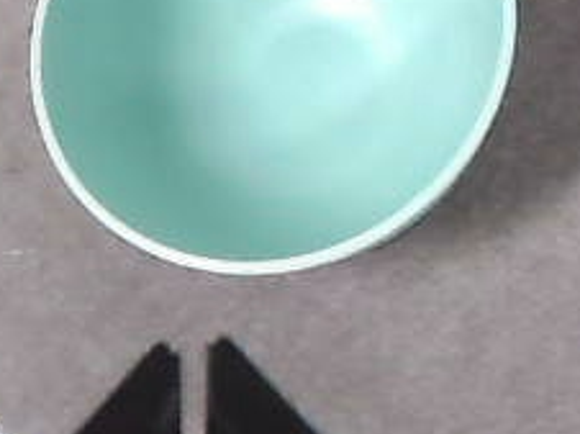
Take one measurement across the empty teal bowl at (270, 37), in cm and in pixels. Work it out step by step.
Real size ≈ 12.0 cm
Edges: (32, 39), (514, 39)
Size in pixels = 514 - 32 = 482 px
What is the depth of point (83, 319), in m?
0.331
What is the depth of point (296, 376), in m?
0.307
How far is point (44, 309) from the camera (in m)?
0.336
